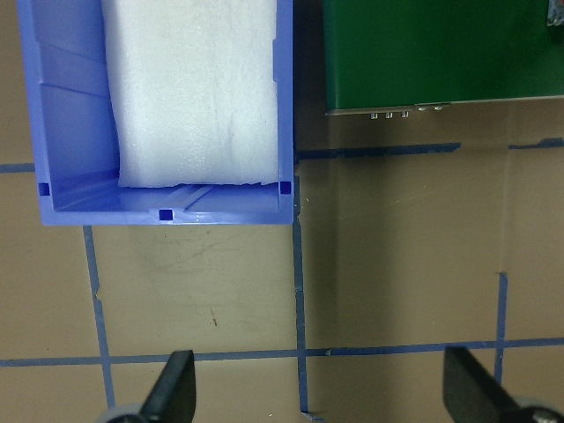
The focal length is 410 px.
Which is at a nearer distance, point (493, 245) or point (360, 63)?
point (360, 63)

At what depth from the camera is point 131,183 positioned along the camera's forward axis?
42.2 centimetres

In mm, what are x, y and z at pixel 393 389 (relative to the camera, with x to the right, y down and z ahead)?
(135, 217, 505)

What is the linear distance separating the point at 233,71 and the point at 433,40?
0.187 m

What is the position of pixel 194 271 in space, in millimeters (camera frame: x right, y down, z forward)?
(-105, 69, 477)

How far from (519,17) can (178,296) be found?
44.6 centimetres

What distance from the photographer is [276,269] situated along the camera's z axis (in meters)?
0.476

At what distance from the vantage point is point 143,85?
1.329 feet

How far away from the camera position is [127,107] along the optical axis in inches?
16.10

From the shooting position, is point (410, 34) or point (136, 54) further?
point (136, 54)

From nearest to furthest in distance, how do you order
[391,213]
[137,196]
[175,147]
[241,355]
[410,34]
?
[410,34] → [137,196] → [175,147] → [391,213] → [241,355]

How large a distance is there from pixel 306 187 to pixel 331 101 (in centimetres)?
11.3

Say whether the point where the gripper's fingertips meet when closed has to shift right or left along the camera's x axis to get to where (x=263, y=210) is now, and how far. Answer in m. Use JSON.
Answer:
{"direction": "left", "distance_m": 0.030}

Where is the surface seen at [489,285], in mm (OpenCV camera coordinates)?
(240, 85, 479)

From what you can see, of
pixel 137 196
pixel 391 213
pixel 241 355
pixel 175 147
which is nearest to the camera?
pixel 137 196

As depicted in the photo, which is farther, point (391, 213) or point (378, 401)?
point (378, 401)

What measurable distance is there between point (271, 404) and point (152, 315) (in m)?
0.184

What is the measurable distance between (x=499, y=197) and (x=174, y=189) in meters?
0.355

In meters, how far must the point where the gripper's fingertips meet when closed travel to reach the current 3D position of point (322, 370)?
0.367

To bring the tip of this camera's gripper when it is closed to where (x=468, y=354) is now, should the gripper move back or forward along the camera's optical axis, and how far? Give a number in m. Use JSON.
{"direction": "back", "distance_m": 0.024}

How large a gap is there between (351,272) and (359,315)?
0.181 feet

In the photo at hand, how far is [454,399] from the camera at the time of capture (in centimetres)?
13.6

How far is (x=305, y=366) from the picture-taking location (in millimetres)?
499

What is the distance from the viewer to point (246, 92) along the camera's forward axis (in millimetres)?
406

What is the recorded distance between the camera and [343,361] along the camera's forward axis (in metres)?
0.498

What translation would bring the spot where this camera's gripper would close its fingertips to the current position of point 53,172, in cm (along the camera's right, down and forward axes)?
(-19.6, -9.0, 16.3)

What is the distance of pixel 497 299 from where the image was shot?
18.97 inches
